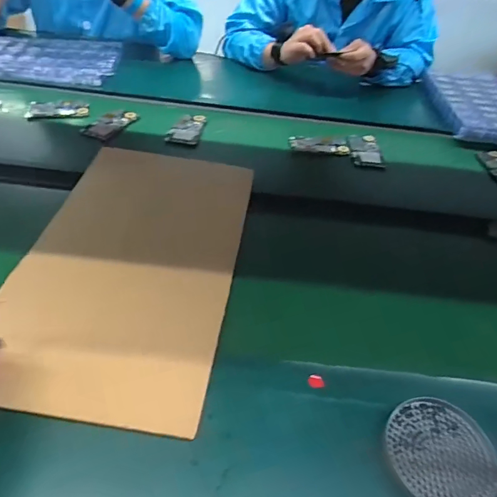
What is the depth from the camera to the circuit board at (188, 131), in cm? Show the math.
Opposite edges: (165, 140), (206, 117)
Actual size across the line of sight ~ 10.2 cm
Size in the image = sqrt((206 - 165)**2 + (140 - 117)**2) = 47 px
Focal length ~ 420 px
Depth = focal length * actual size / size in the image = 420 * 10.2 / 47 = 91.1 cm
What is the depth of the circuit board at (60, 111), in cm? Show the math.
Opposite edges: (25, 113), (89, 110)
Actual size across the line of sight ~ 14.1 cm
Size in the image = sqrt((89 - 25)**2 + (113 - 110)**2) = 64 px
Depth = focal length * actual size / size in the image = 420 * 14.1 / 64 = 92.5 cm
